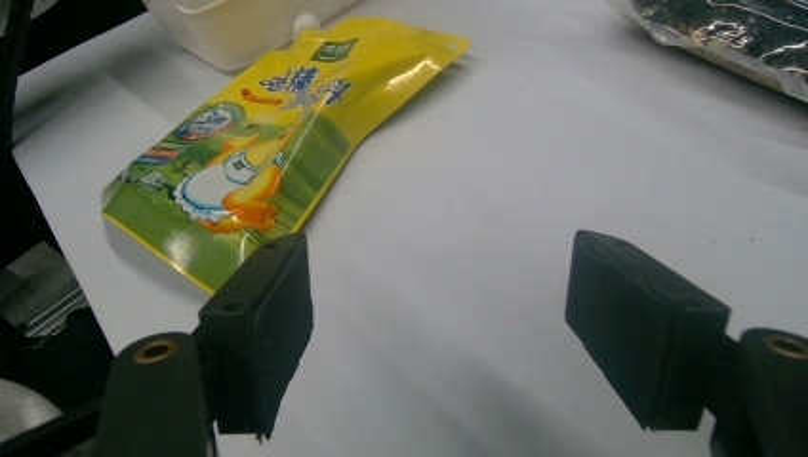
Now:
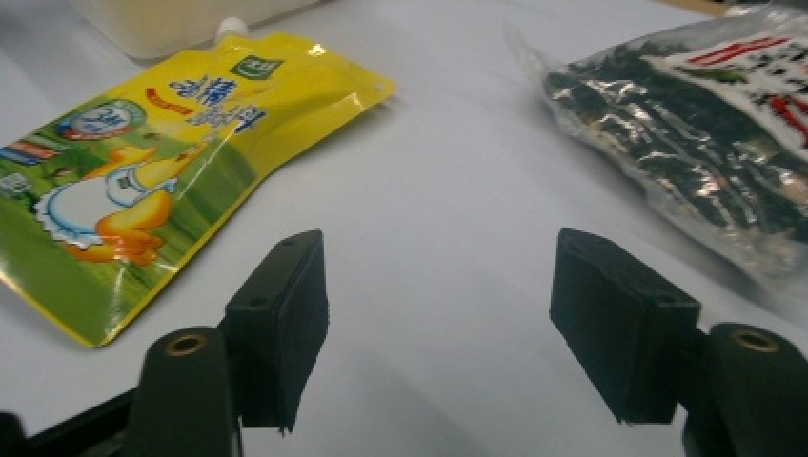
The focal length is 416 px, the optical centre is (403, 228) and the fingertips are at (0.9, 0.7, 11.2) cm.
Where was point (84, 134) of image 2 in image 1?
[198, 134]
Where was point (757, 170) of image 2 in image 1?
out of view
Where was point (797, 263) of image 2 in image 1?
out of view
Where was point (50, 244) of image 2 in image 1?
[189, 222]
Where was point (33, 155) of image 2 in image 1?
[163, 156]
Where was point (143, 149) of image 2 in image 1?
[248, 137]
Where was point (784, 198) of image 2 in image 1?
out of view
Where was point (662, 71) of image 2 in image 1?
out of view
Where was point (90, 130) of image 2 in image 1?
[202, 130]
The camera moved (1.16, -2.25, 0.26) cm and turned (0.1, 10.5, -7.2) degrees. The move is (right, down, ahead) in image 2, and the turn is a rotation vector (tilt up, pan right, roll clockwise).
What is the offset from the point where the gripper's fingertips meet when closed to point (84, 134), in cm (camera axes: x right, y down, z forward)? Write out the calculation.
Match in image 1: (198, 134)
Lens distortion: small
With the camera's turn undone = (198, 134) rotated by (-0.1, -10.5, 7.2) degrees = (109, 91)
Parallax in y = 91 - 134 = -43 px
Pixels from centre = 91 - 228 = -137 px
Depth = (focal length · move down - pixels from centre · move ahead) / parallax = (416 · (-2.25) - (-137) · 0.26) / (-43) = (-936 - (-35.62)) / (-43) = -900.38 / (-43) = 20.9 cm
Right of the camera ≈ -16.2 cm
Down from the camera ≈ -4.8 cm
Offset = (right, down, depth) - fingertips = (-16.2, -4.8, 20.9) - (0.9, 0.7, 11.2) = (-17.1, -5.5, 9.7) cm
Would the fingertips close on that exact spot? no
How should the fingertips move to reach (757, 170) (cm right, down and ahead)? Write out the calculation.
Match in image 1: out of view, so can't triangulate
Depth by eye ≈ 17.6 cm
Right of the camera ≈ 15.2 cm
Down from the camera ≈ -2.5 cm
Offset = (right, down, depth) - fingertips = (15.2, -2.5, 17.6) - (0.9, 0.7, 11.2) = (14.3, -3.2, 6.4) cm
Would the fingertips close on that exact spot? no
